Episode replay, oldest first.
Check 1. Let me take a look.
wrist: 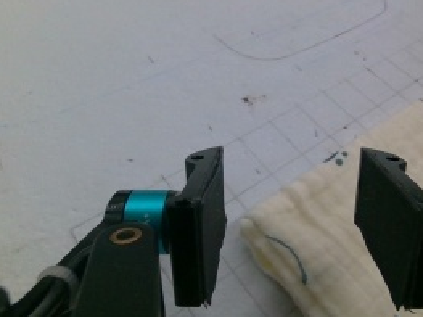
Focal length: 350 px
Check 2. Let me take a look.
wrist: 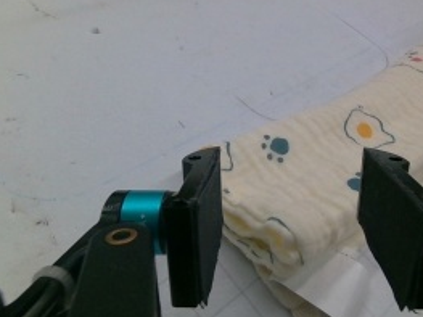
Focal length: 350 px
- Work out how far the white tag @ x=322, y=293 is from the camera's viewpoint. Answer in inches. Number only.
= 5.4
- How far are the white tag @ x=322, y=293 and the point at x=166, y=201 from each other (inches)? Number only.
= 3.6
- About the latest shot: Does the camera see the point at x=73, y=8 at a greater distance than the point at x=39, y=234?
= yep
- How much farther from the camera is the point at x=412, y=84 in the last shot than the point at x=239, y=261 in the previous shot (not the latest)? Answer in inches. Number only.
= 3.3
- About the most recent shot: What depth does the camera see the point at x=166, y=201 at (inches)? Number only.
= 3.2
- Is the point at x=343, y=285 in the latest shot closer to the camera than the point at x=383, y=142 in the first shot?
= yep
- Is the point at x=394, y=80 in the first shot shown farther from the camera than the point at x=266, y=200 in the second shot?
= yep
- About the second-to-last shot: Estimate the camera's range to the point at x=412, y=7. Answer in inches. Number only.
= 9.8
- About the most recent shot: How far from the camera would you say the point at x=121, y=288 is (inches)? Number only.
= 2.3
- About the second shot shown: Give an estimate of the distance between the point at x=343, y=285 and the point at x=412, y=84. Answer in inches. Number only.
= 5.8
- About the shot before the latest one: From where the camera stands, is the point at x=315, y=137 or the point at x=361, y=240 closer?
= point at x=361, y=240
